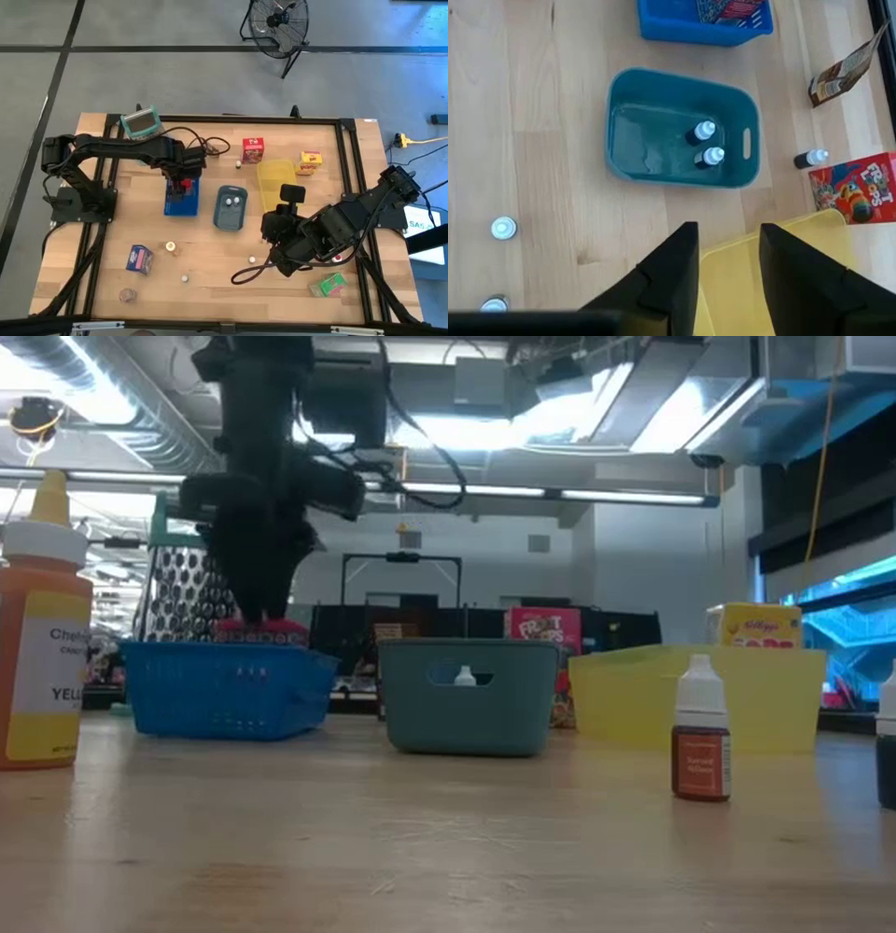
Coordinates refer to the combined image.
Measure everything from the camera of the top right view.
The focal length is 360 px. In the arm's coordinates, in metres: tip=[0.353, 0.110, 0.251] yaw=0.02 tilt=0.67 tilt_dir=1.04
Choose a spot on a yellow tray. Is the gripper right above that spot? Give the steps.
Yellow tray: pixel (740, 302)
Spot straight below the gripper: (605, 246)
Error right in the image ≈ 0.151 m
Error up in the image ≈ -0.060 m
Image right, in the arm's axes = (cos(yaw), sin(yaw)) = (cos(0.02), sin(0.02)) = (1.000, 0.020)
Image up, in the arm's axes = (-sin(yaw), cos(yaw)) = (-0.020, 1.000)
Move = error right × image right + error up × image up = 0.151 × (1.000, 0.020) + (-0.060) × (-0.020, 1.000) = (0.152, -0.057) m
Goal = tip + move = (0.353, 0.110) + (0.152, -0.057) = (0.505, 0.053) m
Distance to move = √(0.152² + (-0.057)²) = 0.162 m
Lined up (within 0.02 m)? 0.162 ≥ 0.02, so no
